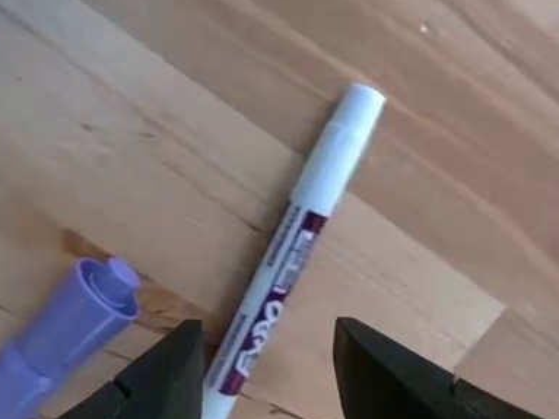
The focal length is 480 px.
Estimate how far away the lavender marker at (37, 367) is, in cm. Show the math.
Actual span ≈ 1.5 cm
Edge pixels: (9, 340), (59, 388)
Span in pixels = √((59 − 9)² + (388 − 340)²) = 69 px
Depth = focal length × actual span ÷ span in pixels = 480 × 1.5 ÷ 69 = 10.4 cm
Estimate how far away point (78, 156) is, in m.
0.106
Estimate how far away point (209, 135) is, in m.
0.105
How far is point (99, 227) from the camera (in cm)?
11.0
